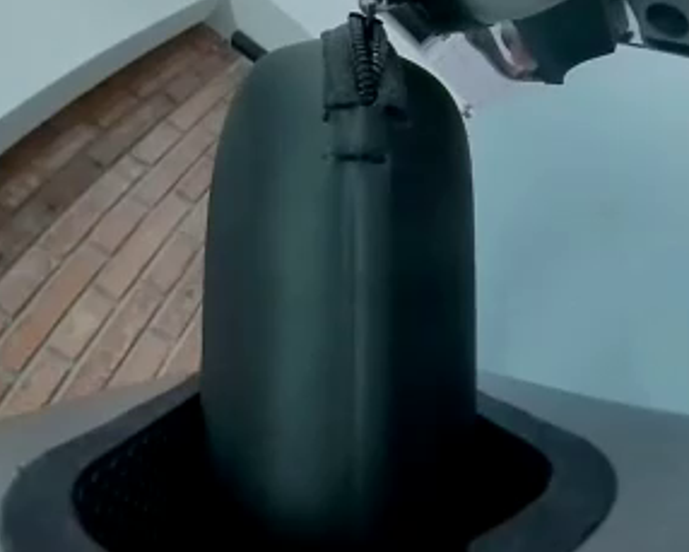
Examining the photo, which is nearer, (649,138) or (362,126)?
(362,126)

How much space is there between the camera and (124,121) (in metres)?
0.616

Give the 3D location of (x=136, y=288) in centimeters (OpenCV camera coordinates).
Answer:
(-35.5, 3.2, 57.7)

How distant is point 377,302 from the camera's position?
0.069m

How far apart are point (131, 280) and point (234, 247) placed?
1.984 ft

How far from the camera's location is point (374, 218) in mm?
68

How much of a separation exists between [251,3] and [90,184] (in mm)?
637

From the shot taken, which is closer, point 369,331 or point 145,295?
point 369,331

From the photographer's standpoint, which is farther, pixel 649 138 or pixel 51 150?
pixel 51 150

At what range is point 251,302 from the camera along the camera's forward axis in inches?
2.92

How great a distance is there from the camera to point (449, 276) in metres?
0.076

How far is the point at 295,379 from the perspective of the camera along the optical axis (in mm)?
72

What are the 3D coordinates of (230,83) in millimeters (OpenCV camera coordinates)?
(-294, -488, 815)

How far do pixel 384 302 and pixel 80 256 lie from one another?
2.091 feet

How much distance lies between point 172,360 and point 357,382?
0.611 metres

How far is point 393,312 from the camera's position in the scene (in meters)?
0.071

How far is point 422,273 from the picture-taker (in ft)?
0.239

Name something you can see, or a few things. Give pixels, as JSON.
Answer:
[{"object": "black glasses case", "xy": [338, 297]}]
